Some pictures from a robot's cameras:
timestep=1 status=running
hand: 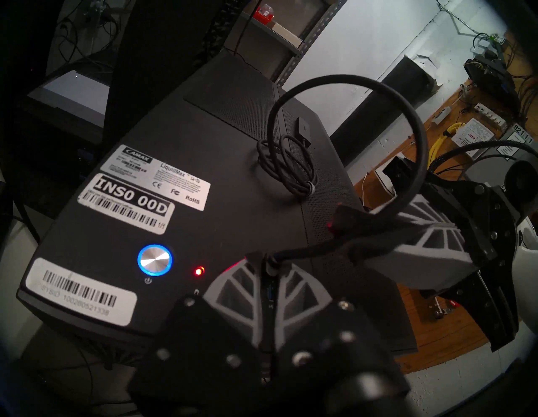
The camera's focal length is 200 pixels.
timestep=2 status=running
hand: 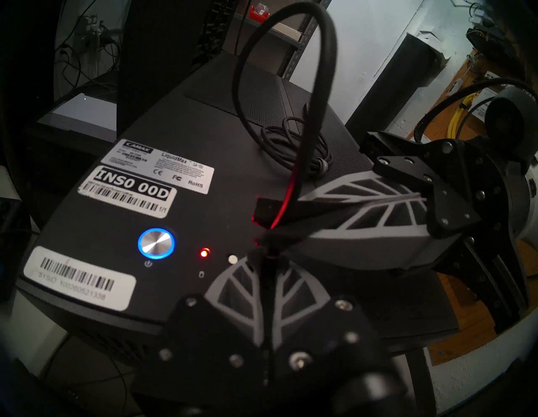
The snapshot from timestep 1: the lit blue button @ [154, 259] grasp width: 2 centimeters.
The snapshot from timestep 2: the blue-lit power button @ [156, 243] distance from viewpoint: 10 centimeters.
